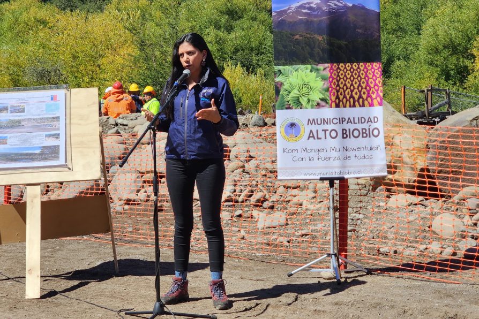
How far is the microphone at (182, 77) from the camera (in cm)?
396.3
